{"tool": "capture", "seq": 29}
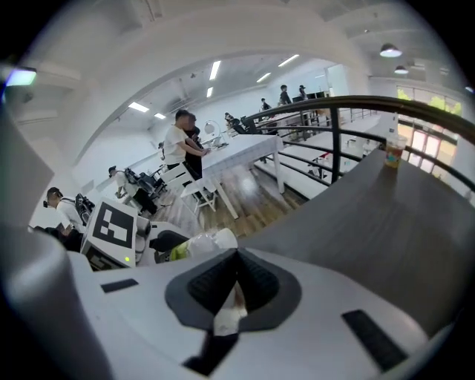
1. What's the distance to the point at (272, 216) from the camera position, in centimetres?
approximately 123 centimeters
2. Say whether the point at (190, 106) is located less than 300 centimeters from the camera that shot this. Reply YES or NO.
NO
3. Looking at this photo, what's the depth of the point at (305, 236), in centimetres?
approximately 23 centimeters
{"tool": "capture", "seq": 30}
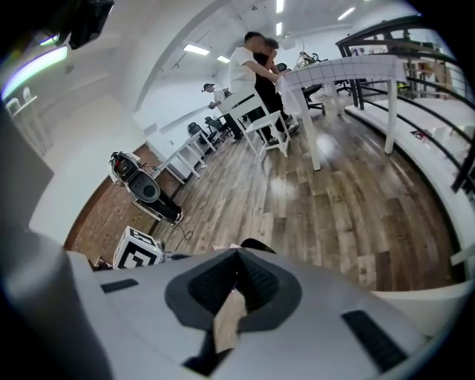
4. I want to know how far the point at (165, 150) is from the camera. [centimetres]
approximately 245 centimeters
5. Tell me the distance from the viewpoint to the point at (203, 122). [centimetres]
approximately 367 centimeters
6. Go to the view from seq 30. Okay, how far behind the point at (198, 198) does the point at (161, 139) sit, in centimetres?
approximately 60 centimeters
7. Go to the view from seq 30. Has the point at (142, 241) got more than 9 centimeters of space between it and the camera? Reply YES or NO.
YES
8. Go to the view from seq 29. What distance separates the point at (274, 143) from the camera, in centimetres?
approximately 107 centimeters
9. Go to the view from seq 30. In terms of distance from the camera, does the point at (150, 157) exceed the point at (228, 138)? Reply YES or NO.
NO
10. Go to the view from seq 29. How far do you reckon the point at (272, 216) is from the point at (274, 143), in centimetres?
approximately 80 centimeters
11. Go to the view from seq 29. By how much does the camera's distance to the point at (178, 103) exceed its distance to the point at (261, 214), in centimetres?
approximately 312 centimeters
